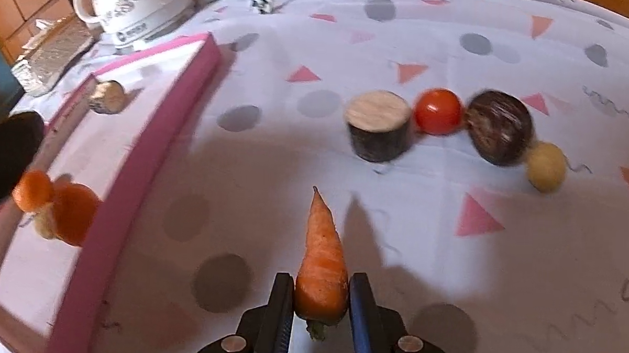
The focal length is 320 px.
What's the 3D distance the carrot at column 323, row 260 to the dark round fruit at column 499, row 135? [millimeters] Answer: approximately 115 mm
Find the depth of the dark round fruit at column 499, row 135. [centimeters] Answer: approximately 15.1 cm
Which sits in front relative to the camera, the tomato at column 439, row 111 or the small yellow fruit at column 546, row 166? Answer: the small yellow fruit
